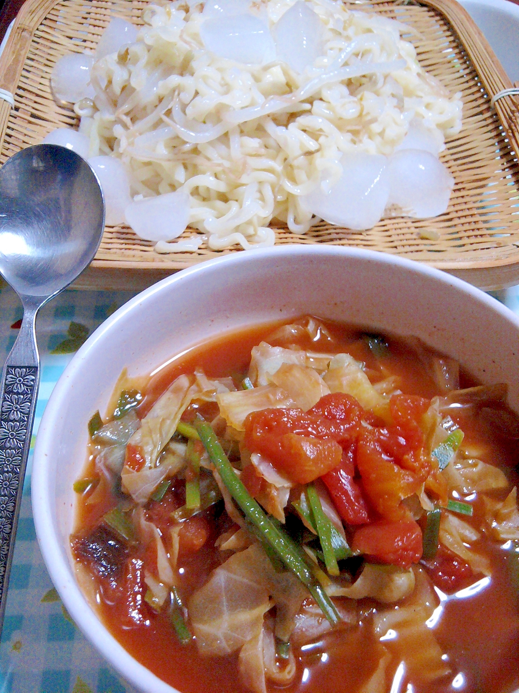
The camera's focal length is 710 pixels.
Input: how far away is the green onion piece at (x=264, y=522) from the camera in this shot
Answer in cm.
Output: It's roughly 22.4 cm from the lens.
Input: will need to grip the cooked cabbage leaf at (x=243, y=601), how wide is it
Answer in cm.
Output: 3.7 cm or so.
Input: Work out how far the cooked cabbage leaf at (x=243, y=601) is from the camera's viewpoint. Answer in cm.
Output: 23.0 cm, roughly.
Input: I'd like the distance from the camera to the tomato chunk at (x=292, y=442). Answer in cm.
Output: 22.2 cm.
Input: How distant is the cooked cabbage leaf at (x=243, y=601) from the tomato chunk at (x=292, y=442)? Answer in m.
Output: That's roughly 0.056 m.
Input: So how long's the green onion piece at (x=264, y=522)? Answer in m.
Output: I'd say 0.078 m.
